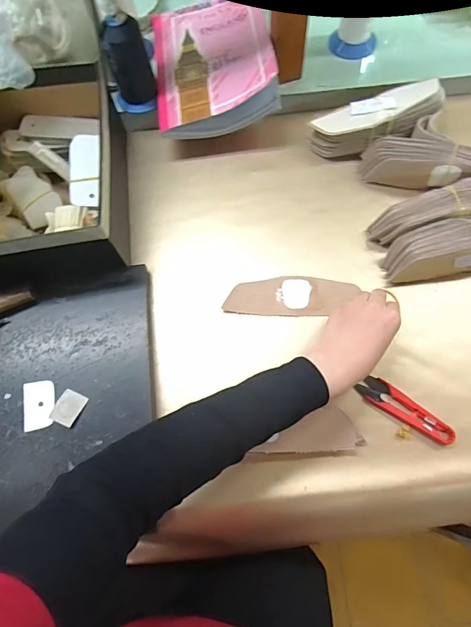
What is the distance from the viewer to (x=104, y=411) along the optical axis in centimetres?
42.3

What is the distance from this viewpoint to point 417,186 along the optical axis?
507 mm

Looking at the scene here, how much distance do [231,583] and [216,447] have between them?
264mm

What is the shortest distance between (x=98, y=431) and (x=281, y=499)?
0.682 feet

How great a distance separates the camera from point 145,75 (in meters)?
0.53

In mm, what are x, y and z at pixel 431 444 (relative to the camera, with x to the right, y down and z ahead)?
(210, 140, 415)

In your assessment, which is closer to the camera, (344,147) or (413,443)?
(413,443)

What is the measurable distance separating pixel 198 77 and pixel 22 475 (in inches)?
21.33

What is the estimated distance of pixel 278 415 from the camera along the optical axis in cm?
34.1

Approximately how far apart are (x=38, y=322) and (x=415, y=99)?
54.2cm

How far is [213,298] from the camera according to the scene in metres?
0.48

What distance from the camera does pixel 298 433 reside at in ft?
1.36

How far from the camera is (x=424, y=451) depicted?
0.41 m

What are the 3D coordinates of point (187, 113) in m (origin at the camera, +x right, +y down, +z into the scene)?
(-0.064, -0.268, 0.518)

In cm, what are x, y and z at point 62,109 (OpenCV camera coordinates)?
(-27.4, -32.4, 61.4)

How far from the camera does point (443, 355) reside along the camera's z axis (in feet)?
1.48

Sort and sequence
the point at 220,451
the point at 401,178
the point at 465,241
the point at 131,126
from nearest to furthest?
1. the point at 220,451
2. the point at 465,241
3. the point at 401,178
4. the point at 131,126

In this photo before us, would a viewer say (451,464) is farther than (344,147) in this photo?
No

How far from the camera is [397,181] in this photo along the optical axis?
0.51 m

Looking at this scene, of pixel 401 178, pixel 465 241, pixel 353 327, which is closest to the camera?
pixel 353 327

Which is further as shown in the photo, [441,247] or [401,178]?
[401,178]

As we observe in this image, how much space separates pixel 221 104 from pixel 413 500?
0.52 m

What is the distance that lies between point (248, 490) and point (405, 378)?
215 millimetres
